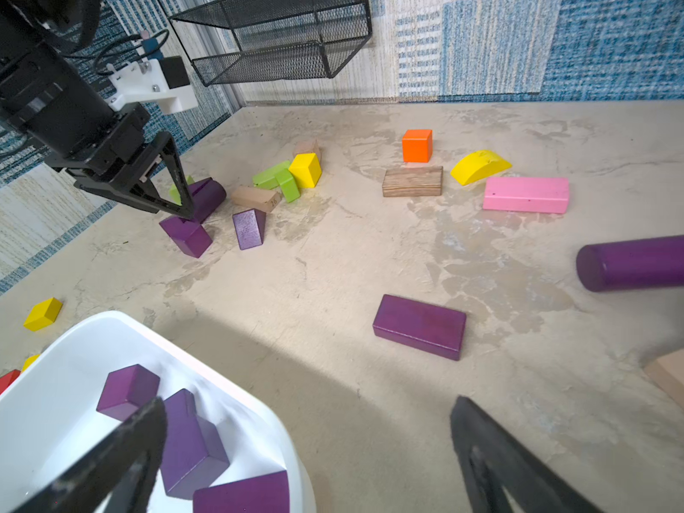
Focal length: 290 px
- Two claims: the flat bar is to the left of the cylinder at [650, 260], or the flat bar is to the right of the cylinder at [650, 260], from the camera's view. Which direction appears in the true claim: right or left?
- Left.
- After an up-down flip of the picture, where would the cylinder at [650, 260] sit relative to the flat bar: left or right?
- Right.
